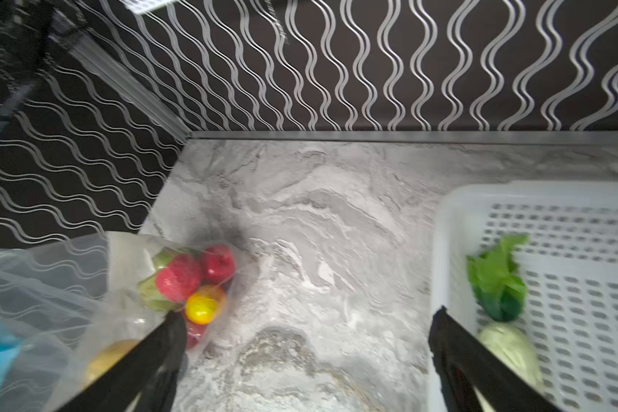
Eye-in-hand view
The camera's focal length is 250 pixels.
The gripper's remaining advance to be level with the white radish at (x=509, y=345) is 72 millimeters.
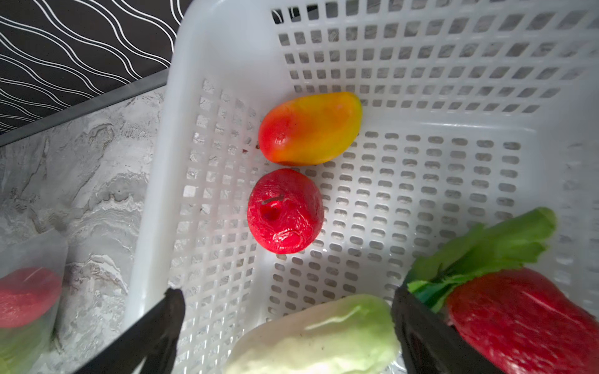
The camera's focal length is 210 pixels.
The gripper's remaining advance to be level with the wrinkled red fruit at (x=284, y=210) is 58 millimeters.
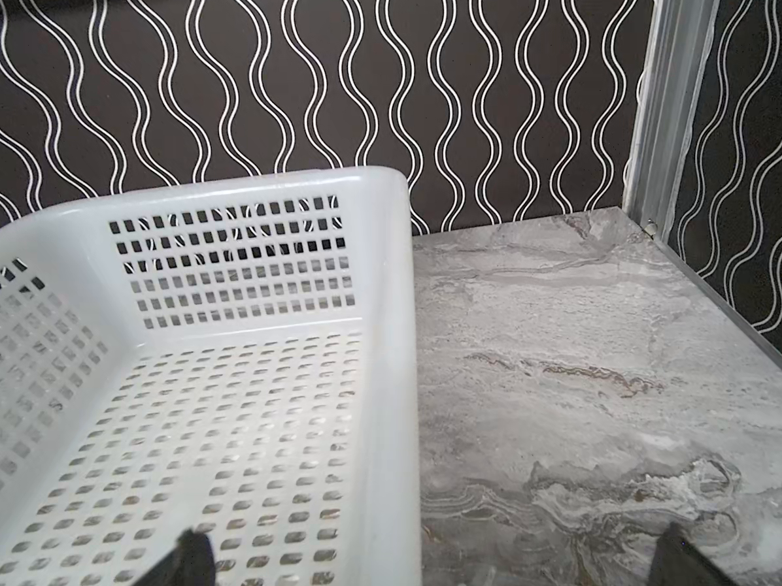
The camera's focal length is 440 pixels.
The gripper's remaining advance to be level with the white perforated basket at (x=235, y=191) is 231 millimeters.
